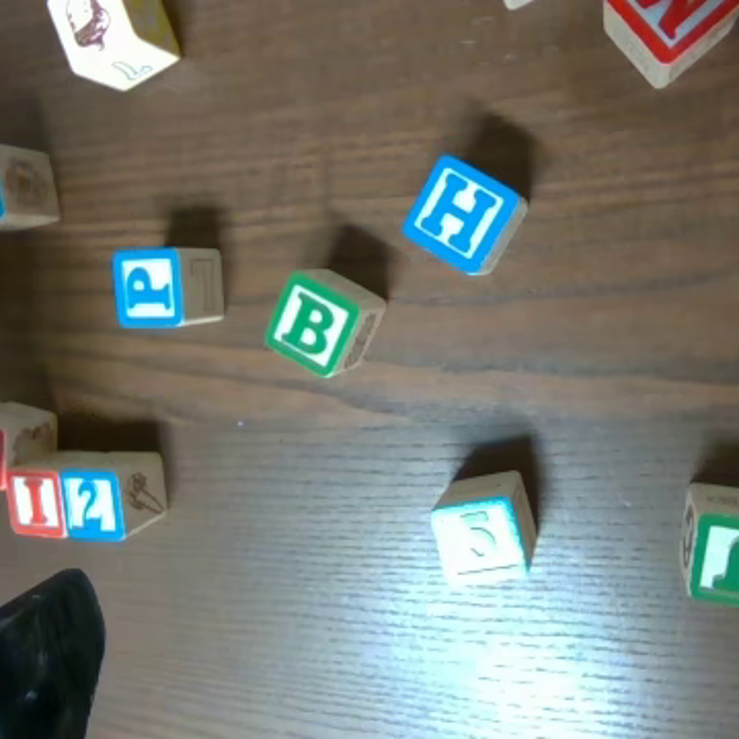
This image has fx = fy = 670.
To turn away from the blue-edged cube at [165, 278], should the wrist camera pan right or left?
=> Right.
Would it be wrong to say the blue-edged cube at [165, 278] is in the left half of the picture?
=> No.
